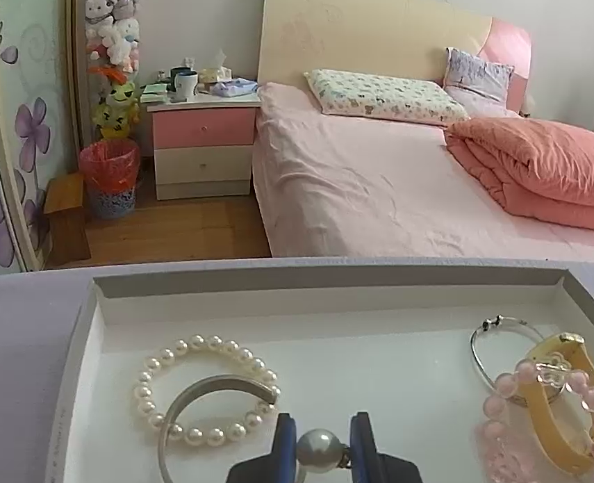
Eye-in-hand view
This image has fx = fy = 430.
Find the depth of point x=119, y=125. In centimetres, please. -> approximately 177.1 centimetres
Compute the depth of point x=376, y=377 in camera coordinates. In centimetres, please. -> approximately 21.7 centimetres
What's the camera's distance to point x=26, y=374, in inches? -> approximately 7.7 inches
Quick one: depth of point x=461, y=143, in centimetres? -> approximately 145.7 centimetres
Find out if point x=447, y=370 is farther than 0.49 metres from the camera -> no
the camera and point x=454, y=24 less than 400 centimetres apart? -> yes
